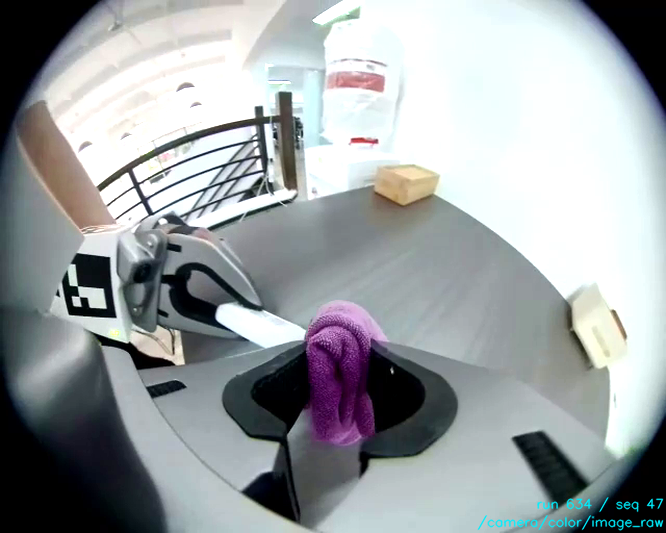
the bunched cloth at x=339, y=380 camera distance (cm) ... 9
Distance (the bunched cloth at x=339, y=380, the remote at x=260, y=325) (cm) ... 9
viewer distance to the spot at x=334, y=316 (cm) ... 10
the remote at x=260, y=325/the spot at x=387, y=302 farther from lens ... spot at x=387, y=302
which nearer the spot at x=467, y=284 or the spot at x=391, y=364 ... spot at x=391, y=364
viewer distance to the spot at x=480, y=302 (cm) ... 22
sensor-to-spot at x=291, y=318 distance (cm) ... 20
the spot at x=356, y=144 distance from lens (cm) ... 47
